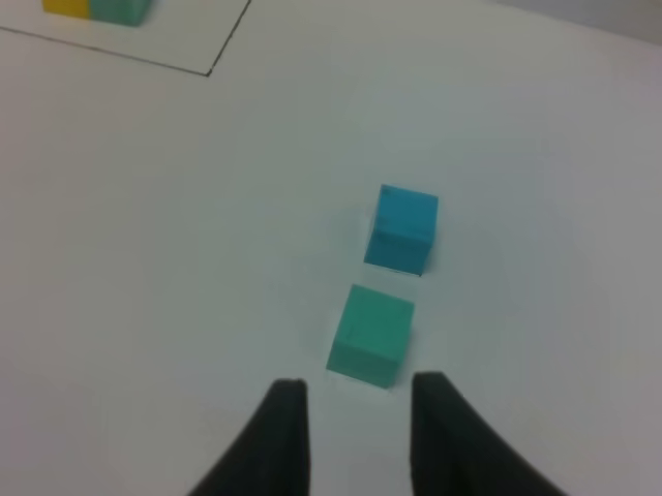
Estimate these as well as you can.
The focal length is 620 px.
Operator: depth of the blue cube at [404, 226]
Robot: Approx. 16.0 inches.
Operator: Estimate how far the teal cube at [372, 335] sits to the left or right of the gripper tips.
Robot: 0.8 inches to the right.
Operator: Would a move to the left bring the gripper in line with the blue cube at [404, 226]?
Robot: No.
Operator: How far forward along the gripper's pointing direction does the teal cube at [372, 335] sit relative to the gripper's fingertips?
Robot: Approx. 8.4 inches.
